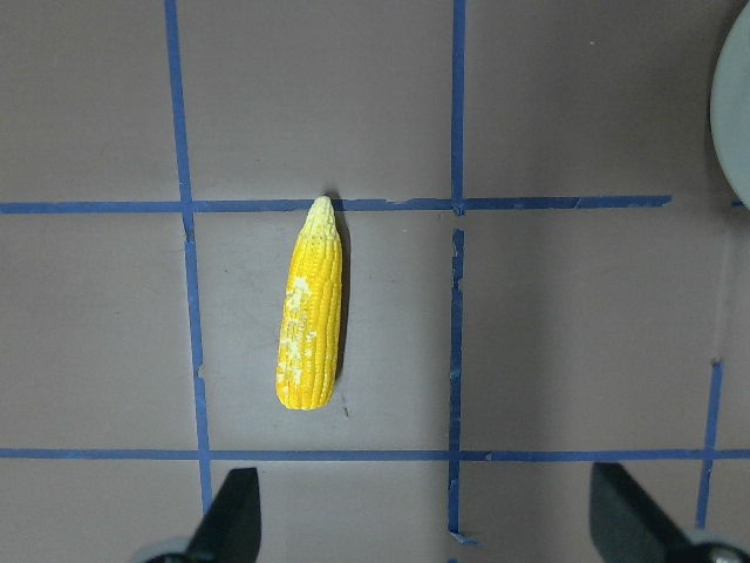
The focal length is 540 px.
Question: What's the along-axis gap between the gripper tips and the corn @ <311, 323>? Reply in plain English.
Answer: In the pointing direction, the distance still to close between the jaws and the corn @ <311, 323> is 11.8 inches.

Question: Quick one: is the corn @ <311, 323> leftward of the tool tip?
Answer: Yes

